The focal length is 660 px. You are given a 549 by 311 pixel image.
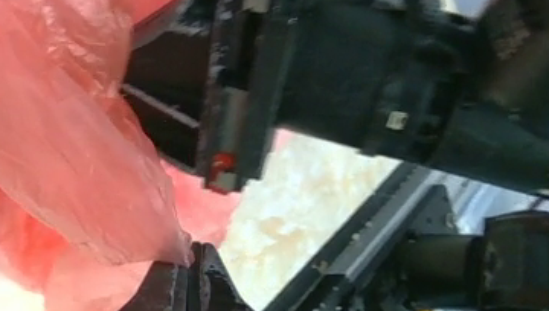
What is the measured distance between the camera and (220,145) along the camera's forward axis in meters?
0.247

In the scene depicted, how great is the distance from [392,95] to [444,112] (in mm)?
18

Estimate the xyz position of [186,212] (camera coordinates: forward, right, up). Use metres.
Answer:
(0.361, -0.049, -0.032)

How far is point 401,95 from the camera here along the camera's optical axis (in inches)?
9.03

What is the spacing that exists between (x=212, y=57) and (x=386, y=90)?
61mm

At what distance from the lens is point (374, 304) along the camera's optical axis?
53.0 cm

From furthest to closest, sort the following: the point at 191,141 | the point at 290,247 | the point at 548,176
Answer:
the point at 290,247, the point at 191,141, the point at 548,176

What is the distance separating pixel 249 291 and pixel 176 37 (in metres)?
0.229

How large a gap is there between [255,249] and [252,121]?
0.216 metres

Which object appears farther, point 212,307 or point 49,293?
point 49,293

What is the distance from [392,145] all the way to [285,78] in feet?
0.146

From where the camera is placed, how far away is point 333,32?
0.227 metres

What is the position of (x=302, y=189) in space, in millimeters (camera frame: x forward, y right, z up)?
(481, 18, -25)

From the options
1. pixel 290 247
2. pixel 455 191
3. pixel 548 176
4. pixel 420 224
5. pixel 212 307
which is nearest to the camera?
pixel 212 307

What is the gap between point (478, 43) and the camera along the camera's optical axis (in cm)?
21.1

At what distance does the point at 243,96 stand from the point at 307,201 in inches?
10.21

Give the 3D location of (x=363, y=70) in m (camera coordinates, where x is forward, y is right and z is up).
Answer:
(0.228, 0.029, 0.028)

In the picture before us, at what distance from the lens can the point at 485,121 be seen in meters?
0.229

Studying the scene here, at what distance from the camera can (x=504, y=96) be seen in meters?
0.198

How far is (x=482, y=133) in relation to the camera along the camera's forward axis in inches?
9.06

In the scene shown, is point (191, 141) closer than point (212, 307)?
No

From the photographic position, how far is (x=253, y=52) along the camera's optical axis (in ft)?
0.759

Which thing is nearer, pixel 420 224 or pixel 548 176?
pixel 548 176
